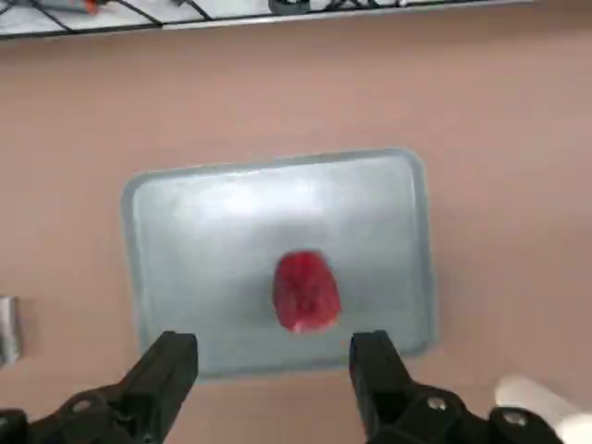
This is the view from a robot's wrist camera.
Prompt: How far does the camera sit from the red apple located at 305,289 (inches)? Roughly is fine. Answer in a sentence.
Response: Along the camera's viewing axis, the red apple located at 305,289 is 14 in out.

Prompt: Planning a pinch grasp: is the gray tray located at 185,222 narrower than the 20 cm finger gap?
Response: no

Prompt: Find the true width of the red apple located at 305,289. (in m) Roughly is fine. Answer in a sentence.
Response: For the red apple located at 305,289, the width is 0.07 m.

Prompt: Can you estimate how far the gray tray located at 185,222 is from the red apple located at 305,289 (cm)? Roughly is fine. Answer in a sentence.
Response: Between the red apple located at 305,289 and the gray tray located at 185,222, the distance is 16 cm.

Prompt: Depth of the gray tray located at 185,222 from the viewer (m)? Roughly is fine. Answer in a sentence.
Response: The gray tray located at 185,222 appears at a camera distance of 0.42 m.

